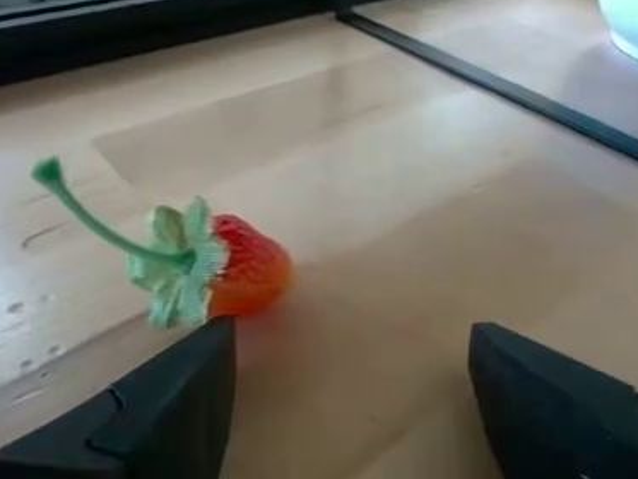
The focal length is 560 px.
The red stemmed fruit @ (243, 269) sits 11.9 cm from the camera.
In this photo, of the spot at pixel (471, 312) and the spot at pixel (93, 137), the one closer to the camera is the spot at pixel (471, 312).
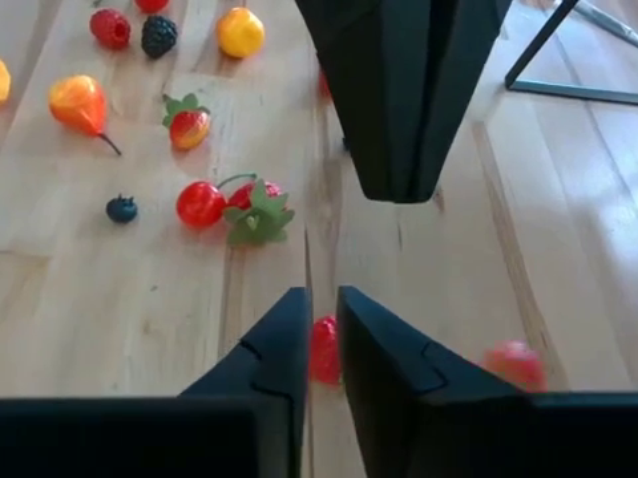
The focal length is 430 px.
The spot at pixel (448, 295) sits 24.3 cm from the camera.
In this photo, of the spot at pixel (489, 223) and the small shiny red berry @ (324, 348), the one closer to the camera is the small shiny red berry @ (324, 348).
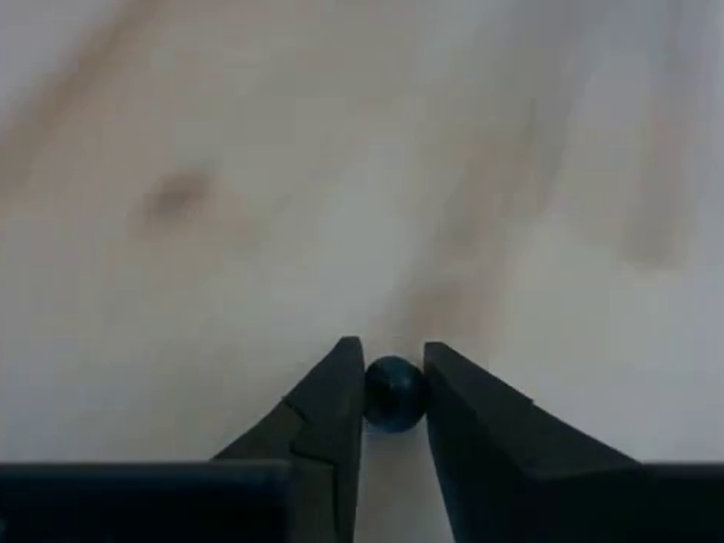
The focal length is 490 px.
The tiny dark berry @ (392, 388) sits 9.4 cm from the camera.
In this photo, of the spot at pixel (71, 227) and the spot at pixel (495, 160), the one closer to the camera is the spot at pixel (71, 227).
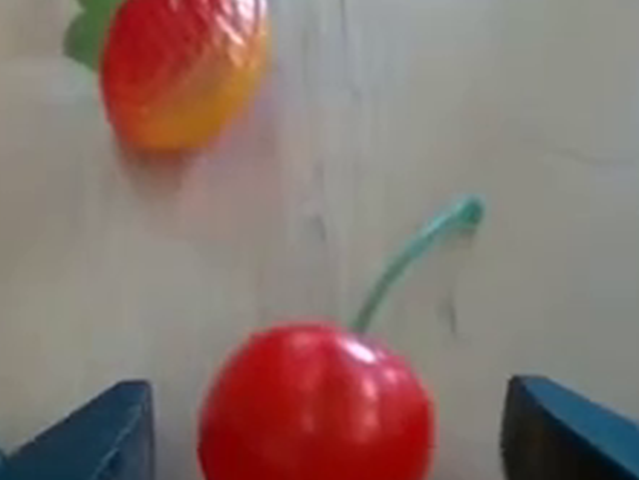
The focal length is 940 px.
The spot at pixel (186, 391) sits 11.7 cm from the camera.
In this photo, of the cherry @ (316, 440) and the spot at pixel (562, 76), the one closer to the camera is the cherry @ (316, 440).
